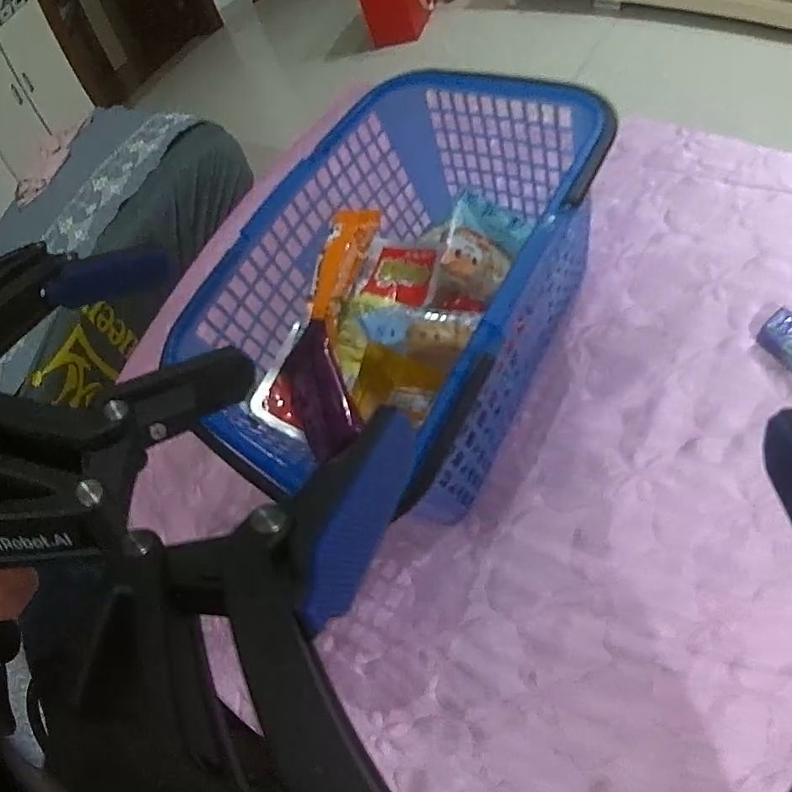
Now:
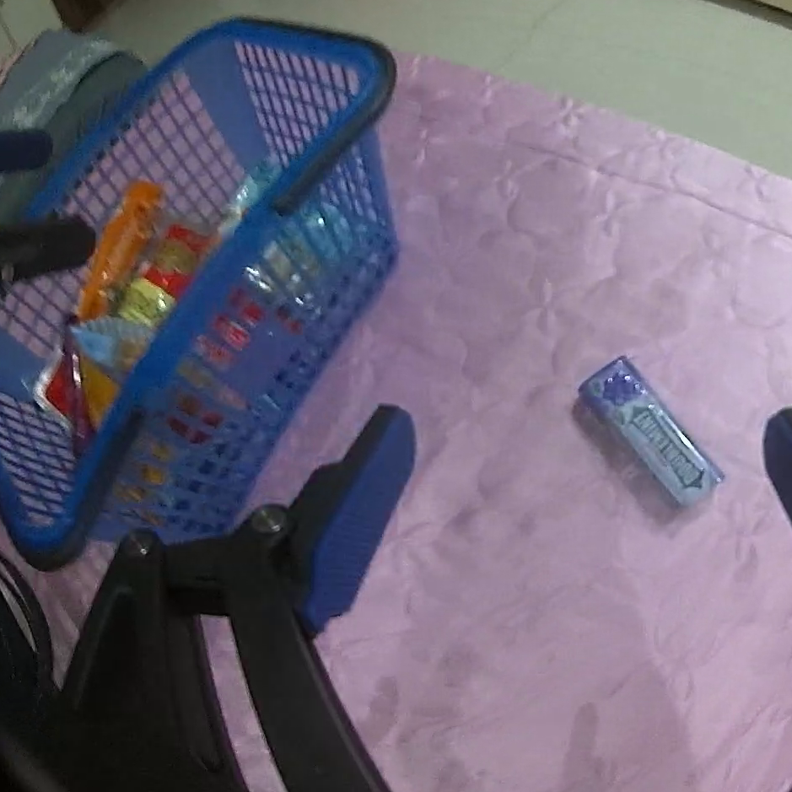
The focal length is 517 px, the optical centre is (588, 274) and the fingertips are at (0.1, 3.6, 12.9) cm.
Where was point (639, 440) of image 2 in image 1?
out of view
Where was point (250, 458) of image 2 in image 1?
[497, 430]
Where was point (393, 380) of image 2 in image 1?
[607, 353]
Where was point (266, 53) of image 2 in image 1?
[459, 97]
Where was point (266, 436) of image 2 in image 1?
[509, 411]
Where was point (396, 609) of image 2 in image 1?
[645, 531]
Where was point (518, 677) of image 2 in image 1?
[753, 571]
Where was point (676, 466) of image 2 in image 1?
out of view
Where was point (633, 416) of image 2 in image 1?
out of view
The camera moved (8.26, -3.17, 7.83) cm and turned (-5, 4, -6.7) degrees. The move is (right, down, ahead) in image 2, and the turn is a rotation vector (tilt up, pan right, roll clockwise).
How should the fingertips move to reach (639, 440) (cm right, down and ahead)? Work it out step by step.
In image 1: out of view, so can't triangulate
Depth ~ 21.4 cm
Right of the camera ~ 2.2 cm
Down from the camera ~ 7.2 cm
Offset = (right, down, depth) - fingertips = (2.2, 7.2, 21.4) - (0.1, 3.6, 12.9) = (2.1, 3.6, 8.5) cm
Would closing now pinch that exact spot? no
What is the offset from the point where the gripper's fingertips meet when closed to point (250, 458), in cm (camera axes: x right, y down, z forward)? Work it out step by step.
In image 1: (497, 430)
Lens distortion: too large to triangulate
Depth ~ 19.4 cm
Right of the camera ~ -16.0 cm
Down from the camera ~ 8.7 cm
Offset = (right, down, depth) - fingertips = (-16.0, 8.7, 19.4) - (0.1, 3.6, 12.9) = (-16.1, 5.1, 6.5) cm
Would closing now pinch that exact spot? no
